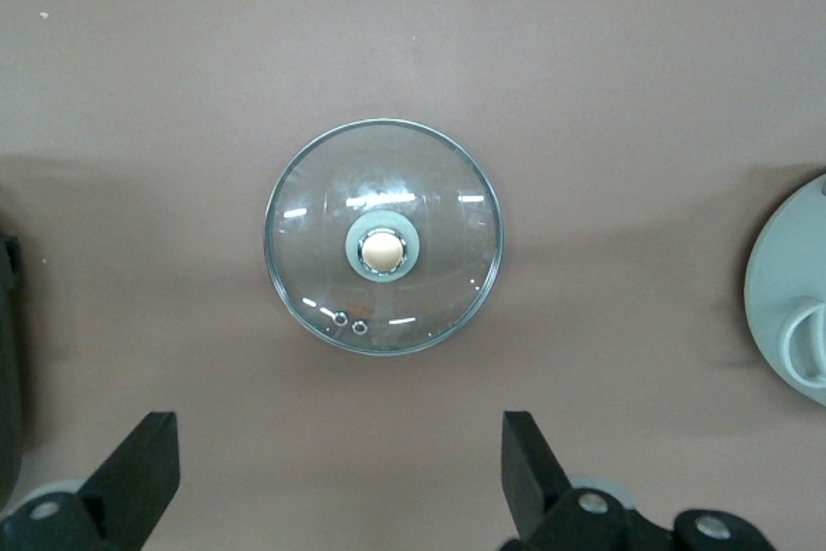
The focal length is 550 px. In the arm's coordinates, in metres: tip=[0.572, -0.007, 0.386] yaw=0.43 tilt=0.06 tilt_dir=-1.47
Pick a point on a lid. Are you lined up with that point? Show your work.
Lid: at (382, 220)
Where the gripper would land: (373, 222)
Error right in the image ≈ 0.009 m
Error up in the image ≈ 0.001 m
Image right, in the arm's axes = (cos(yaw), sin(yaw)) = (cos(0.43), sin(0.43)) = (0.909, 0.417)
Image up, in the arm's axes = (-sin(yaw), cos(yaw)) = (-0.417, 0.909)
Move = error right * image right + error up * image up = 0.009 * (0.909, 0.417) + 0.001 * (-0.417, 0.909) = (0.008, 0.005) m
New position = tip + move = (0.572, -0.007) + (0.008, 0.005) = (0.580, -0.002) m
Distance to move = sqrt(0.008^2 + 0.005^2) = 0.009 m
Lined up (within 0.02 m)? 0.009 < 0.02, so yes
